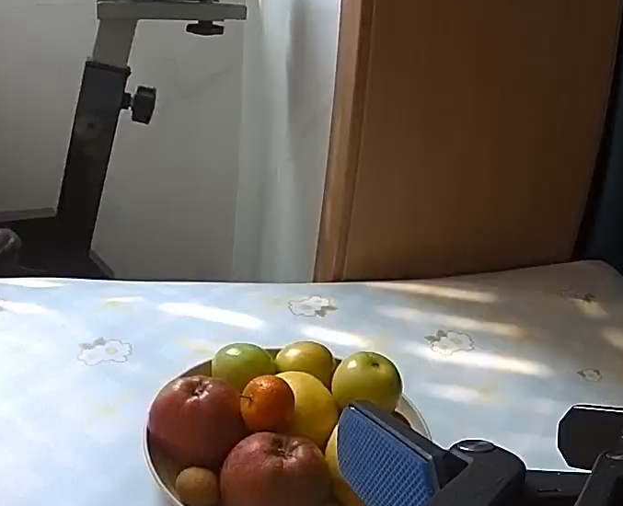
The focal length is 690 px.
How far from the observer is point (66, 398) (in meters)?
0.47

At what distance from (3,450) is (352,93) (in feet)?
1.41

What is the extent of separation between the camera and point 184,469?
1.346 ft

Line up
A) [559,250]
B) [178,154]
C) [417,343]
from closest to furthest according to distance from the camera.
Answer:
[417,343] < [559,250] < [178,154]

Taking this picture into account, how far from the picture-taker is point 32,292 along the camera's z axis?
0.59 m

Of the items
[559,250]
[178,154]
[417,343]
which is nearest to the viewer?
[417,343]

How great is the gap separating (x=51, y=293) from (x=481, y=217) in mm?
448

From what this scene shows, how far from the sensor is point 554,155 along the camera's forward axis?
717 millimetres

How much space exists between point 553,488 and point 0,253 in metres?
0.75

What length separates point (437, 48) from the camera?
622 millimetres

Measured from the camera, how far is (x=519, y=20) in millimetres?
632

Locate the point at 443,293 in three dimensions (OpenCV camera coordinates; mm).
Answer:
(133, 40, 679)

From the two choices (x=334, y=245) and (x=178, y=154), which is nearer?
(x=334, y=245)

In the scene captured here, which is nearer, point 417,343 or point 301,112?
point 417,343

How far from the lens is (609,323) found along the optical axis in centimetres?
66.2

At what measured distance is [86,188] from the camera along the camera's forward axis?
0.91m

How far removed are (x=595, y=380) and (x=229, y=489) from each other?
0.36m

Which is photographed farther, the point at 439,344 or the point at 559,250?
the point at 559,250

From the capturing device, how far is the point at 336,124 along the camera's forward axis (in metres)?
0.68

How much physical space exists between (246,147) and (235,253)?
230 millimetres

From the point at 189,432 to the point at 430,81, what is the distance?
0.40 metres

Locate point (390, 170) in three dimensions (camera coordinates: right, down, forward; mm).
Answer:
(79, -79, 669)

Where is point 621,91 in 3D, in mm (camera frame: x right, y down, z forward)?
(357, -172, 700)
